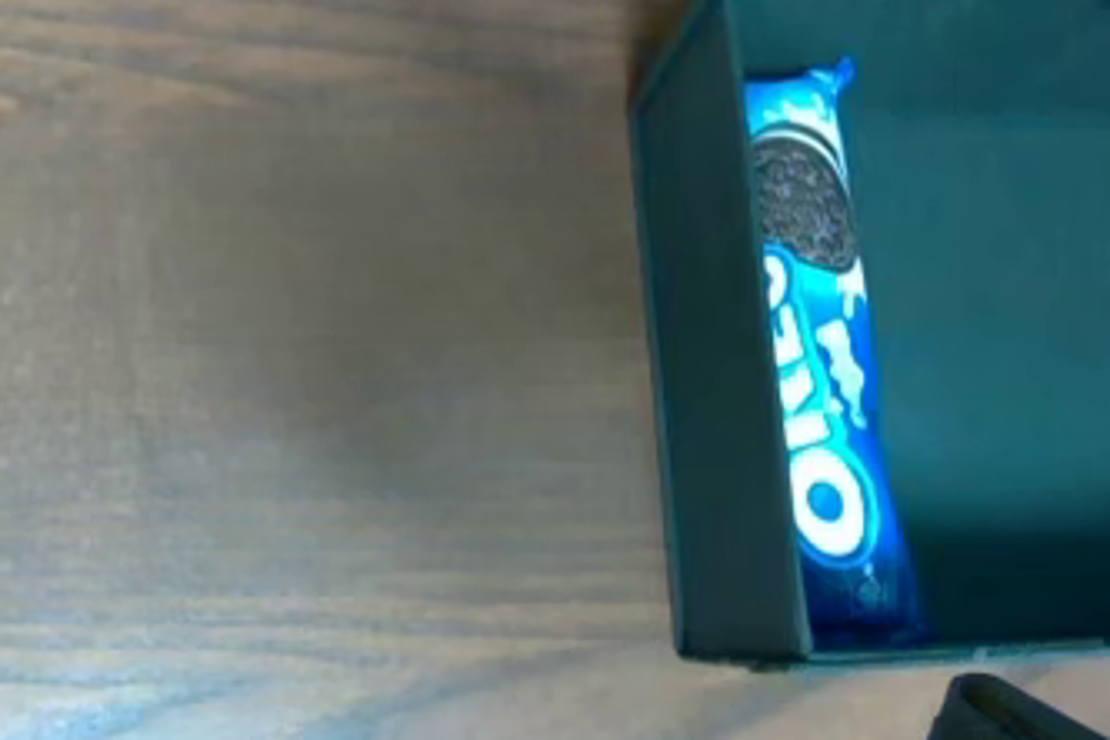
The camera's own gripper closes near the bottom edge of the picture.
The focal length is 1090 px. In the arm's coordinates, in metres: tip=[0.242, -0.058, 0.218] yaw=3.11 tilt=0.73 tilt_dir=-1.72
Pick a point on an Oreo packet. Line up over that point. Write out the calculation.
Oreo packet: at (821, 361)
Where the gripper would land: (326, 670)
Gap right in the picture ≈ 0.137 m
Gap up in the picture ≈ 0.087 m
Picture right, in the arm's axes = (cos(yaw), sin(yaw)) = (cos(3.11), sin(3.11)) = (-1.000, 0.032)
Picture up, in the arm's axes = (-sin(yaw), cos(yaw)) = (-0.032, -1.000)
Move = gap right × picture right + gap up × picture up = 0.137 × (-1.000, 0.032) + 0.087 × (-0.032, -1.000) = (-0.140, -0.083) m
Target = tip + move = (0.242, -0.058) + (-0.140, -0.083) = (0.102, -0.141) m
Distance to move = √((-0.140)² + (-0.083)²) = 0.163 m
Already lined up (within 0.02 m)? 0.163 ≥ 0.02, so no
